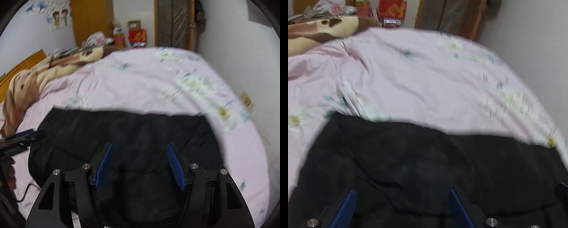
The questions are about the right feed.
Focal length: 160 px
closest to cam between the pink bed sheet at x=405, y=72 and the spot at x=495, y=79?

pink bed sheet at x=405, y=72

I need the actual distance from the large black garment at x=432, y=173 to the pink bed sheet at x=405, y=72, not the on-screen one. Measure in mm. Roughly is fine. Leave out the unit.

414

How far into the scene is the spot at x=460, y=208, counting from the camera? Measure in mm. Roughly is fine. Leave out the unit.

81

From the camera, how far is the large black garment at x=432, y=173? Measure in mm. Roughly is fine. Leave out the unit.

179

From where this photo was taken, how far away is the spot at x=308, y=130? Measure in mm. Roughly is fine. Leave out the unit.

266

